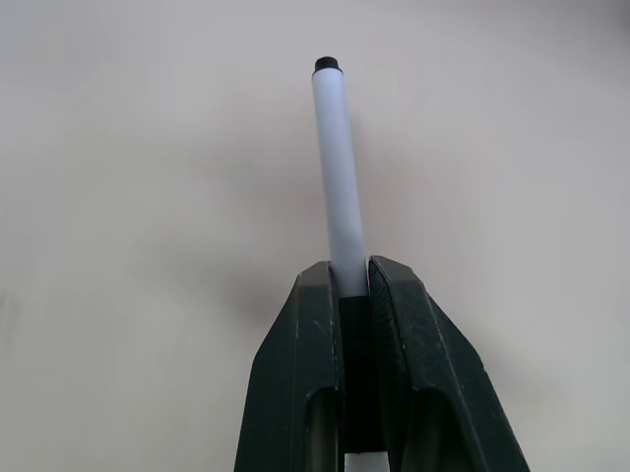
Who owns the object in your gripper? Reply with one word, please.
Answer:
Unknown
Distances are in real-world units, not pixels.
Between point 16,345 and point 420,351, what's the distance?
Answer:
13.9 cm.
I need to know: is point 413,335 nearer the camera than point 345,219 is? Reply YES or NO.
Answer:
YES.
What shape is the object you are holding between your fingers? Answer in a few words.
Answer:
Long, thin cylinder
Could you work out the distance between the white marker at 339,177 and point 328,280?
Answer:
2.9 cm.
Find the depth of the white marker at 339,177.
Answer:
9.7 cm.
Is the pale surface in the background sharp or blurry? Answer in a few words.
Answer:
Blurry and out of focus
